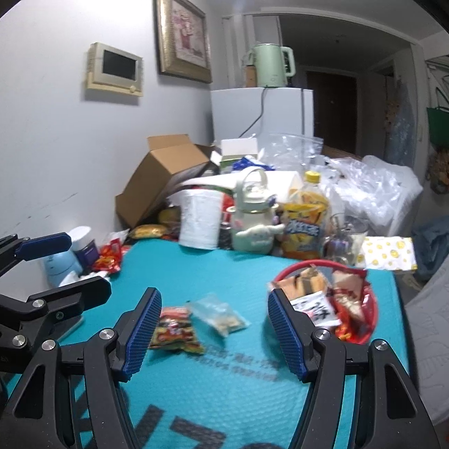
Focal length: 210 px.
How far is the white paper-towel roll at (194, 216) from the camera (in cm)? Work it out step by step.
Real span ≈ 12.9 cm
Edge pixels: (191, 247), (197, 189)
Apparent span = sqrt((197 - 191)^2 + (247 - 189)^2) = 58 px
Depth = focal length * real span / apparent span = 210 * 12.9 / 58 = 46.7 cm
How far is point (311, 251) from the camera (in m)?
0.410
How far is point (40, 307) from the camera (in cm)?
7.4
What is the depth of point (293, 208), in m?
0.394
